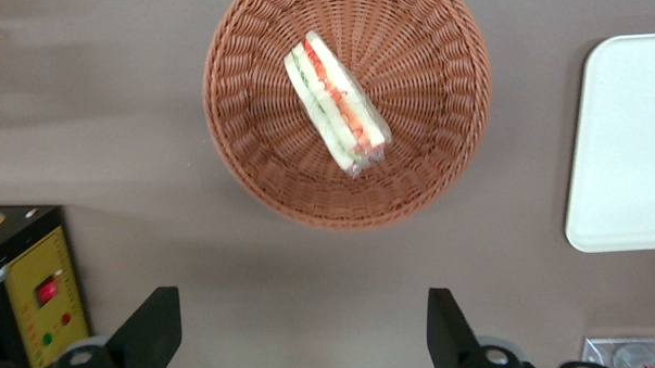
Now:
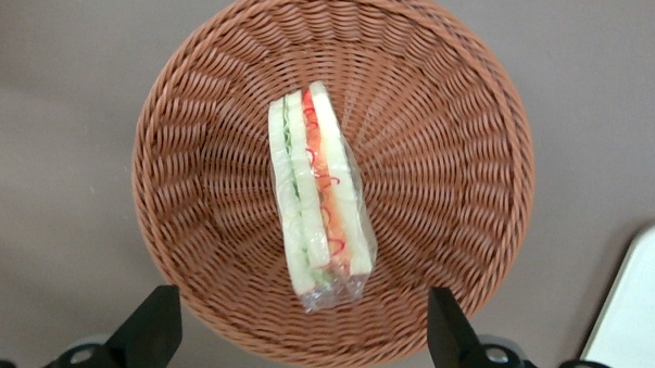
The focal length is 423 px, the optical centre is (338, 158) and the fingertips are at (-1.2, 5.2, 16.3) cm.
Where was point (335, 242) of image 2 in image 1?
[356, 131]
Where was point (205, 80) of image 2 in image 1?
[235, 60]
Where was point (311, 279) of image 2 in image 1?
[349, 158]
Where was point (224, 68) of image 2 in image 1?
[244, 47]
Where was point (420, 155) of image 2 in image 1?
[401, 56]
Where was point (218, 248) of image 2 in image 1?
[286, 171]
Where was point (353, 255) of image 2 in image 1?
[370, 134]
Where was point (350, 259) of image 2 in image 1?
[369, 137]
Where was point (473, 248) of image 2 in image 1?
[460, 108]
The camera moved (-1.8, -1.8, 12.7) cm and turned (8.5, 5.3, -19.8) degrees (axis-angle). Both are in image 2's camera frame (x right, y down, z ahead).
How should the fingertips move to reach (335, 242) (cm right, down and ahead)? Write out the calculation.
Match in image 1: (356, 131)
Lens distortion: small
With the camera's turn undone = (356, 131) rotated by (-8.5, -5.3, 19.8) degrees = (315, 194)
Shift in y = 194 - 242 = -48 px
Pixels from centre = 194 - 158 = 36 px
Depth = (focal length * move down - pixels from centre * move ahead) / shift = (423 * (-1.8) - 36 * 12.7) / (-48) = (-761.4 - 457.2) / (-48) = -1218.6 / (-48) = 25.4 cm
Right of the camera = (x - centre x) * depth / focal length = (335 - 338) * 25.4 / 423 = -0.2 cm
Down from the camera = (y - centre y) * depth / focal length = (242 - 158) * 25.4 / 423 = 5.0 cm
Offset = (right, down, depth) - fingertips = (-0.2, 5.0, 25.4) - (-1.2, 5.2, 16.3) = (1.0, -0.2, 9.1) cm
Is that point where the fingertips would close? no
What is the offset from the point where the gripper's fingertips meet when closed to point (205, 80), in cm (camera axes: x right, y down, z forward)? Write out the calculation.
Match in image 1: (235, 60)
Lens distortion: small
With the camera's turn undone = (235, 60) rotated by (-8.5, -5.3, 19.8) degrees = (226, 86)
Shift in x = 226 - 205 = 21 px
Pixels from centre = 226 - 338 = -112 px
Depth = (focal length * move right - pixels from centre * move ahead) / shift = (423 * (-1.8) - (-112) * 12.7) / 21 = (-761.4 - (-1422.4)) / 21 = 661 / 21 = 31.5 cm
Right of the camera = (x - centre x) * depth / focal length = (205 - 338) * 31.5 / 423 = -9.9 cm
Down from the camera = (y - centre y) * depth / focal length = (80 - 158) * 31.5 / 423 = -5.8 cm
Offset = (right, down, depth) - fingertips = (-9.9, -5.8, 31.5) - (-1.2, 5.2, 16.3) = (-8.7, -11.0, 15.2) cm
Is that point where the fingertips would close? no
